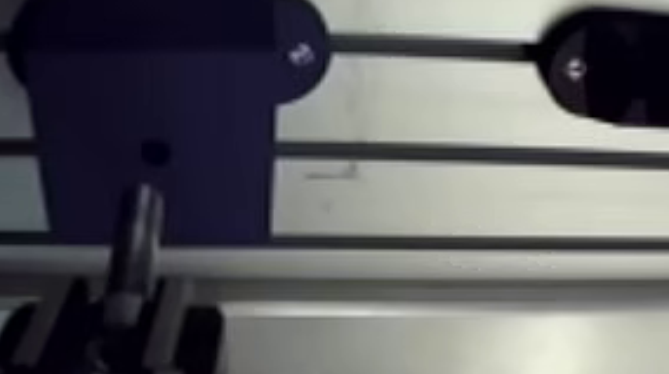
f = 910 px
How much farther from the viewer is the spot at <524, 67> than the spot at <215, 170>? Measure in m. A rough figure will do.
0.07
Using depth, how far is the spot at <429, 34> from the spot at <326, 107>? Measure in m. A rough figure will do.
0.05
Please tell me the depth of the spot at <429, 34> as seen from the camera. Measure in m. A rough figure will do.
0.33
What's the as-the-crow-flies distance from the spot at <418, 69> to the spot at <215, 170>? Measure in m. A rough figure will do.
0.10
